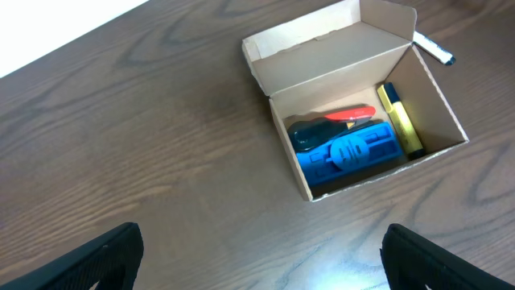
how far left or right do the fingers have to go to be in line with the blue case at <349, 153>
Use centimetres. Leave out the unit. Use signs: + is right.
12.7

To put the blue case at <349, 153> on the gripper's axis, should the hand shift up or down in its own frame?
down

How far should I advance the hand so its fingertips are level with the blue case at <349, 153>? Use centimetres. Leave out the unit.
25.6

